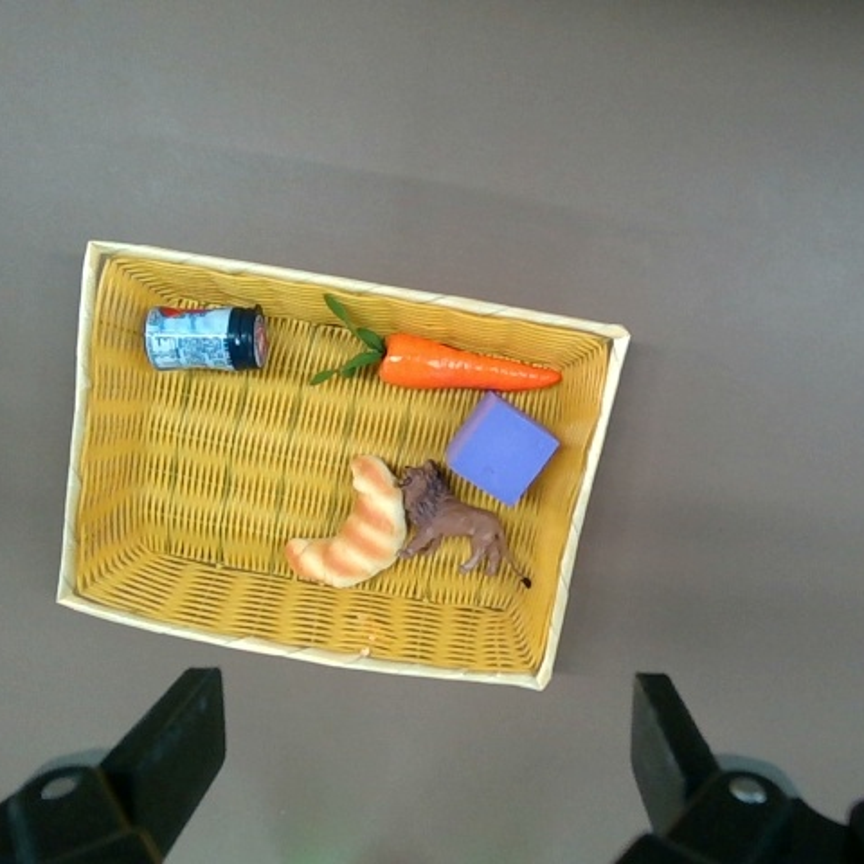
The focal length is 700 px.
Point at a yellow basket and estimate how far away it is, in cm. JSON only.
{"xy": [198, 467], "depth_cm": 57.5}
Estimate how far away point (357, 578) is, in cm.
56.2
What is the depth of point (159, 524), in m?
0.58
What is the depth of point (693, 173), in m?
0.55
